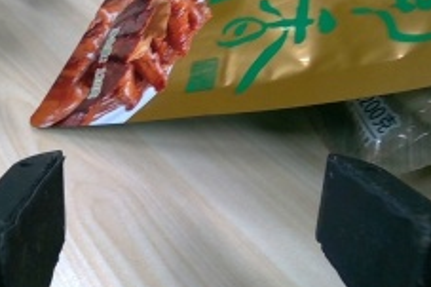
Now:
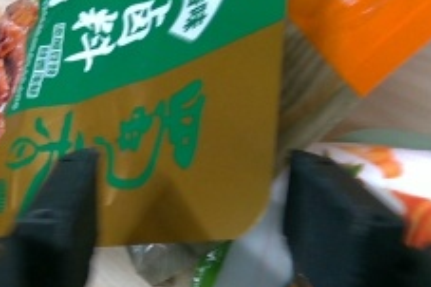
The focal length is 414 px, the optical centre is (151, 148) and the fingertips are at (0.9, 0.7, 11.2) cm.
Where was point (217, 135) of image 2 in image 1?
out of view
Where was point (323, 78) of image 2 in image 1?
out of view
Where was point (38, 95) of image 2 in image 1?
out of view
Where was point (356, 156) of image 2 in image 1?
out of view
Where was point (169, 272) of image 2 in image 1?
[421, 163]
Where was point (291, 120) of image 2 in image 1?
out of view
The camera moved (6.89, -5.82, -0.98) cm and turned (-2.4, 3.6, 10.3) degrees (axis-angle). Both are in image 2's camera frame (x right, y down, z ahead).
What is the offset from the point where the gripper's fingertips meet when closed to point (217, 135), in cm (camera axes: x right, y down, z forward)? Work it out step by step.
In image 1: out of view, so can't triangulate
Depth by eye ≈ 11.8 cm
Right of the camera = (x − centre x) × depth ÷ focal length = (217 − 151) × 11.8 ÷ 414 = 1.9 cm
Down from the camera = (y − centre y) × depth ÷ focal length = (135 − 148) × 11.8 ÷ 414 = -0.4 cm
Offset = (right, down, depth) − fingertips = (1.9, -0.4, 11.8) − (0.9, 0.7, 11.2) = (1.0, -1.1, 0.6) cm
Would the fingertips close on that exact spot? maybe
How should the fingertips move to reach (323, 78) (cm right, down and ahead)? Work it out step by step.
In image 1: out of view, so can't triangulate
Depth by eye ≈ 11.9 cm
Right of the camera = (x − centre x) × depth ÷ focal length = (323 − 151) × 11.9 ÷ 414 = 4.9 cm
Down from the camera = (y − centre y) × depth ÷ focal length = (78 − 148) × 11.9 ÷ 414 = -2.0 cm
Offset = (right, down, depth) − fingertips = (4.9, -2.0, 11.9) − (0.9, 0.7, 11.2) = (4.0, -2.7, 0.7) cm
Would the fingertips close on that exact spot? no
